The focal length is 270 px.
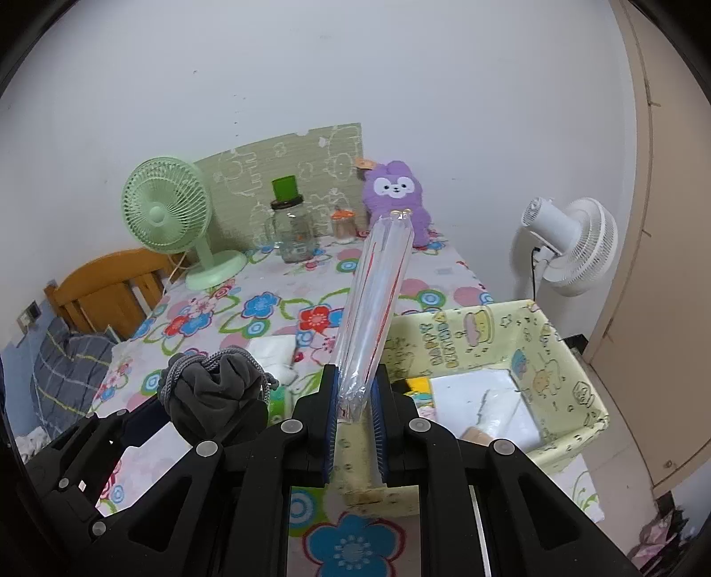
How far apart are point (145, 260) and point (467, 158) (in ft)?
3.187

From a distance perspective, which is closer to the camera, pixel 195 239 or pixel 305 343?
pixel 305 343

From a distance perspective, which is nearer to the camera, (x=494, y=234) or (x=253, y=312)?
(x=253, y=312)

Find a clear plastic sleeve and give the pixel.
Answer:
[378,302]

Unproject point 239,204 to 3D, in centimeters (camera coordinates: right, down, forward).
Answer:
(-29.9, -26.2, 64.4)

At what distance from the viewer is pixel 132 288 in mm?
738

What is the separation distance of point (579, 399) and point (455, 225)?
0.637m

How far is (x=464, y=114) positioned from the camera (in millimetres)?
524

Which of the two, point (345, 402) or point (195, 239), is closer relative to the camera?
point (345, 402)

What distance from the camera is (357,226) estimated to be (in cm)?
69.6

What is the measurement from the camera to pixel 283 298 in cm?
48.0

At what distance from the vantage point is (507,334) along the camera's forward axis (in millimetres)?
249

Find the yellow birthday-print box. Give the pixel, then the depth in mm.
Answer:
(573, 368), 164 mm

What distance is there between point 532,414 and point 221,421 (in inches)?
10.84

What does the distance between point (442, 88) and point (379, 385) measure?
71.0 centimetres

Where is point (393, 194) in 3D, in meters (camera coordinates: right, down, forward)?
(0.087, -0.235, 0.550)

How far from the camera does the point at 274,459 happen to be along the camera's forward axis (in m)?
0.063

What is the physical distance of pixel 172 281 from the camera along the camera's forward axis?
0.684 m

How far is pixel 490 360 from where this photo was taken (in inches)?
10.53
